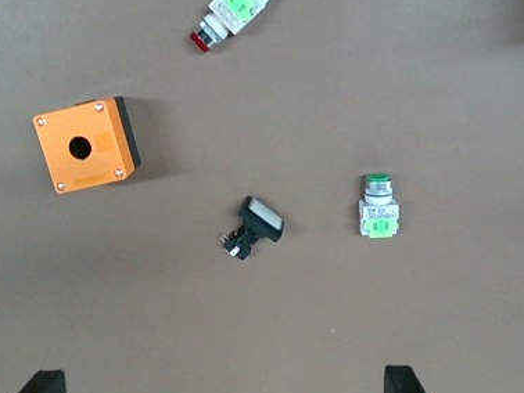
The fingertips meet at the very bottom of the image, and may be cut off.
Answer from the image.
Operator: Should the TCP slide left or right to align with the orange box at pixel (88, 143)?
Robot: left
Operator: depth from camera for the orange box
[centimeters] Leave out the unit.
Robot: 52.0
